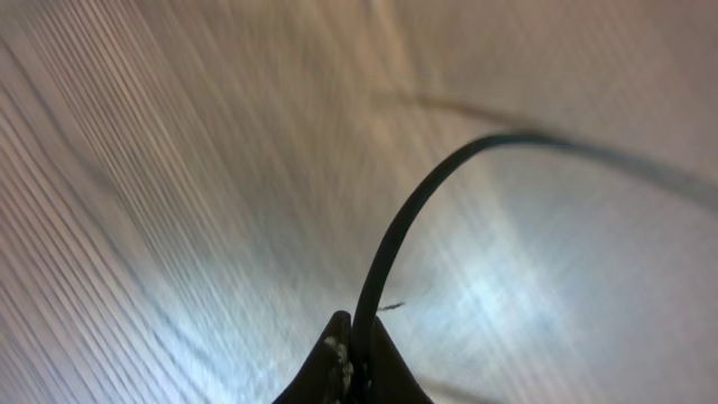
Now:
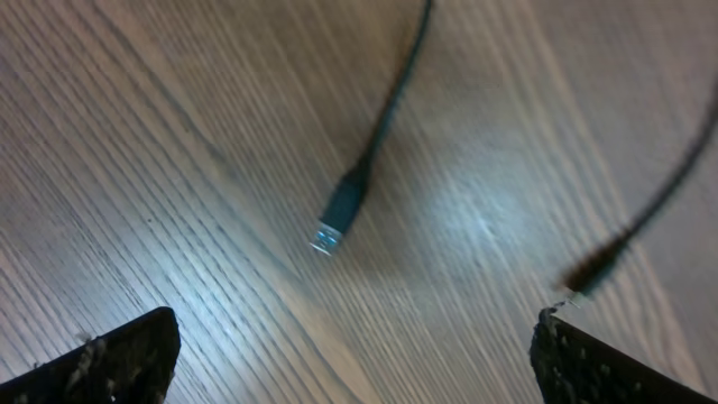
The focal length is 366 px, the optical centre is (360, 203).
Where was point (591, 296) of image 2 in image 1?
out of view
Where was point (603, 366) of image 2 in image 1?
on the gripper
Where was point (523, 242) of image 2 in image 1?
out of view
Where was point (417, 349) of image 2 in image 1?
out of view
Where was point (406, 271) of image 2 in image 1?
out of view
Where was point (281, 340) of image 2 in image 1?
out of view
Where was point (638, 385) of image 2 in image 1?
on the gripper
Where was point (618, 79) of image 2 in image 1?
out of view
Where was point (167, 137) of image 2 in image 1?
out of view
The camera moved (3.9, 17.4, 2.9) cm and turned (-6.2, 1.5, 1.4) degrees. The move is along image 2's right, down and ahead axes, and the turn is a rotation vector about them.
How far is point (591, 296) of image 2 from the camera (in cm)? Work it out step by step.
Match in image 1: out of view, so can't triangulate
Depth ≈ 19.0 cm
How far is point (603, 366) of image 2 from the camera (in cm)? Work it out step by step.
Match in image 1: it moves with the camera, so can't triangulate
Depth ≈ 7.0 cm
